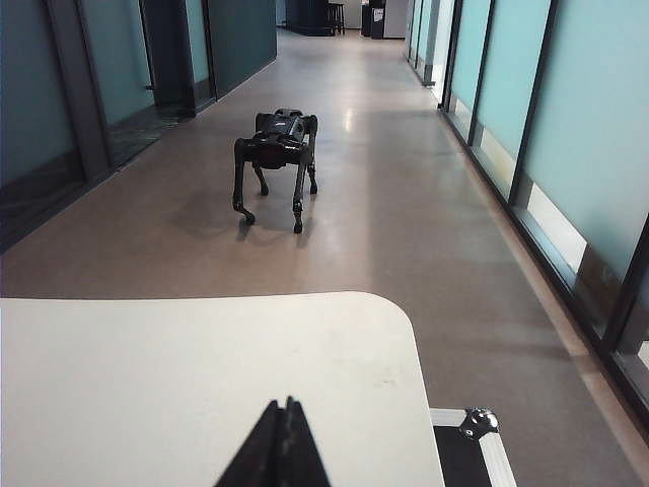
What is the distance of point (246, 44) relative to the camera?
5.46 meters

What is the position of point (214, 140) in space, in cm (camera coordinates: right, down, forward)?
(-87.8, -76.9, 350.2)

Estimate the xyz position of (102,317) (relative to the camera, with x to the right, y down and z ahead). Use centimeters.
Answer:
(-19.1, 6.3, 38.9)

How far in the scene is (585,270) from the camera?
1.74 m

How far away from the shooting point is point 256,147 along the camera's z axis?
1981mm

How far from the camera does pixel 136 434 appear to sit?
28.6 centimetres

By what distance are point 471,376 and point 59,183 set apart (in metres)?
2.18

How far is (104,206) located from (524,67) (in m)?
2.26

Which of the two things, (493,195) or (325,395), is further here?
(493,195)

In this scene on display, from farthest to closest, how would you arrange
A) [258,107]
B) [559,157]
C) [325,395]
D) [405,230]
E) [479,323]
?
[258,107], [405,230], [559,157], [479,323], [325,395]

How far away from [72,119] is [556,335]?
246.9 cm

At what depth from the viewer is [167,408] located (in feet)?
1.00

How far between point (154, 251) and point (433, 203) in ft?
4.81

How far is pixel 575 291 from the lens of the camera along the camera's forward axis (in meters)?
1.72

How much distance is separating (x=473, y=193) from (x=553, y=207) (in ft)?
2.20

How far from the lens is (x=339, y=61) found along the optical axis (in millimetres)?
6440

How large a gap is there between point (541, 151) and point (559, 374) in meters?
1.09

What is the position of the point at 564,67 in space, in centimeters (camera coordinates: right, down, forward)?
(94.8, -70.7, 187.7)

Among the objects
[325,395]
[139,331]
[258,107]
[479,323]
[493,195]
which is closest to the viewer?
[325,395]

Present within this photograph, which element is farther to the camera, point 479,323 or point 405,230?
point 405,230

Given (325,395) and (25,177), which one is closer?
(325,395)

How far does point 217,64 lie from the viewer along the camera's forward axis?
4.62 m

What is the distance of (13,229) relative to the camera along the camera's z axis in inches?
81.49
